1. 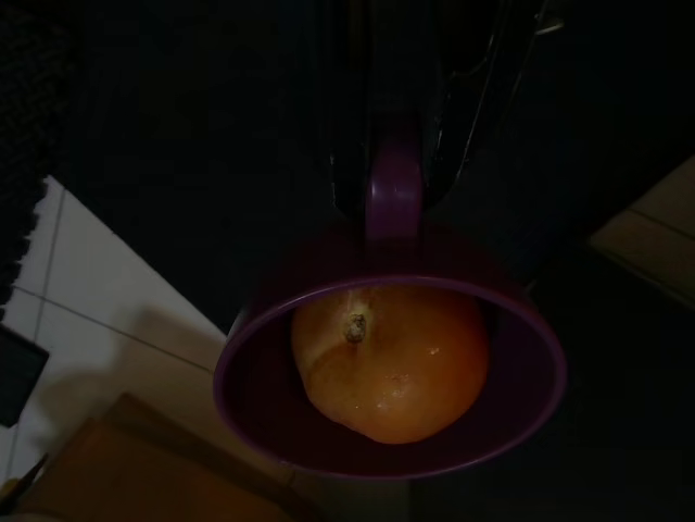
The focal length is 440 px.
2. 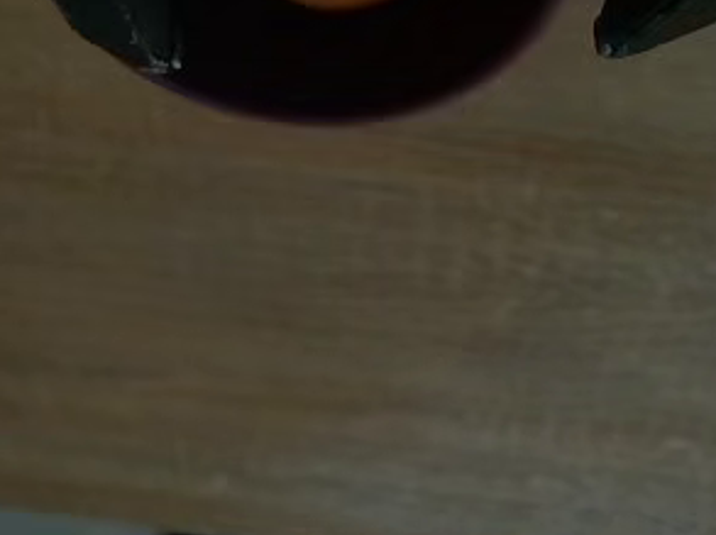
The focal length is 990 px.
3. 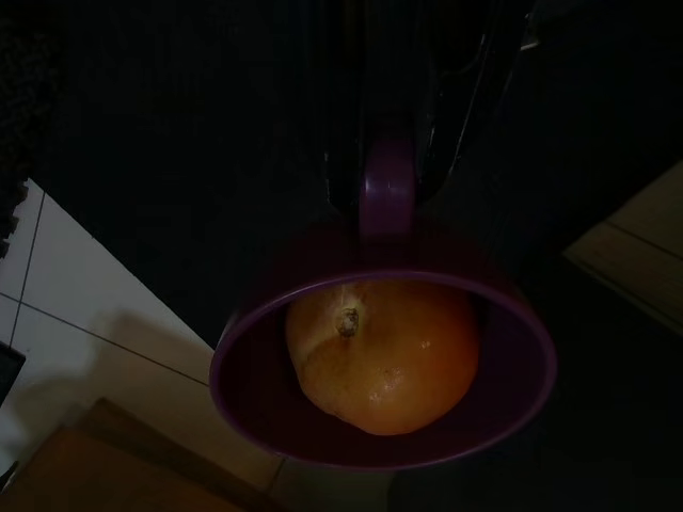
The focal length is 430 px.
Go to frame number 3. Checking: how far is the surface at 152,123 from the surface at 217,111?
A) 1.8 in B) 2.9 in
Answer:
B
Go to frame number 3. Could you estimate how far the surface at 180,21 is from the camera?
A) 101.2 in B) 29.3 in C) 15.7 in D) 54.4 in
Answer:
C
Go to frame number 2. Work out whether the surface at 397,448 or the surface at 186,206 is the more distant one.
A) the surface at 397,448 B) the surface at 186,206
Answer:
A
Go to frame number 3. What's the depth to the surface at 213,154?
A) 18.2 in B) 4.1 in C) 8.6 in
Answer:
A
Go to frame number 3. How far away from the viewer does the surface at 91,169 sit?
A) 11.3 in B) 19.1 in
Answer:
B
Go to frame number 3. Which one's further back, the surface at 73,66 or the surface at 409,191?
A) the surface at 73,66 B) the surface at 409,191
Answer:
A
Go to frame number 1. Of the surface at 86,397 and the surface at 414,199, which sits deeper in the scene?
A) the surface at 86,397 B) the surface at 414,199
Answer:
A
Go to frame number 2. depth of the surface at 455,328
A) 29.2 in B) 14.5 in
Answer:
B
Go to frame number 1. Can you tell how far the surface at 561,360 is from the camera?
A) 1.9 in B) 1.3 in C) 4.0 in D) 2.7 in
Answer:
C
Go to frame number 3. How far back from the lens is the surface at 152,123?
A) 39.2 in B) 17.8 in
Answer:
B
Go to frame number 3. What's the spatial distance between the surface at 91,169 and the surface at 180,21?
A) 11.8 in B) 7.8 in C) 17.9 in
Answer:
B
